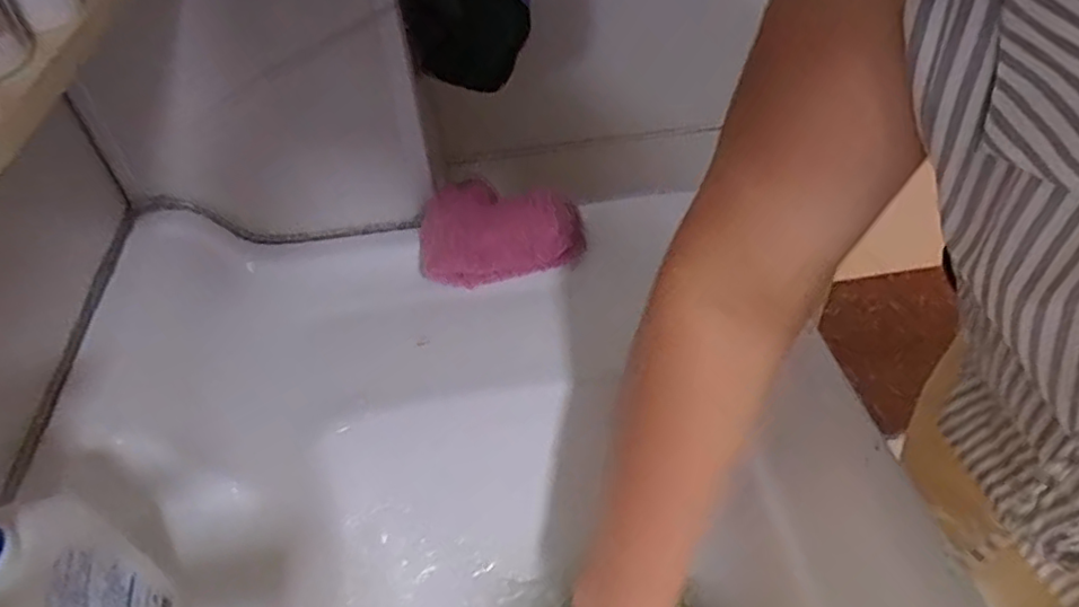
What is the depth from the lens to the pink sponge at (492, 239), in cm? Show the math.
Edges: (419, 252), (580, 213)
True size across the view: about 13.4 cm
Apparent size = sqrt((580 - 419)^2 + (252 - 213)^2) = 166 px
Focal length: about 680 px
Depth = focal length * true size / apparent size = 680 * 13.4 / 166 = 54.9 cm
